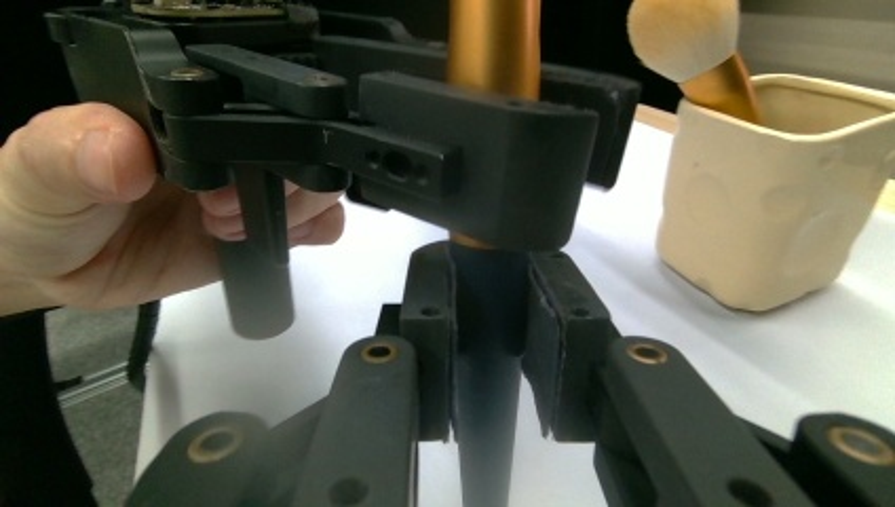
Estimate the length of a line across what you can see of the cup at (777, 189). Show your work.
Physical span ≈ 13.5 cm
Edges: (757, 309), (796, 76)
Span in the image = √((796 - 757)² + (309 - 76)²) = 236 px
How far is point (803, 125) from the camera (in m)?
0.263
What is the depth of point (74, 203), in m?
0.118
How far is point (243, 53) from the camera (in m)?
0.099
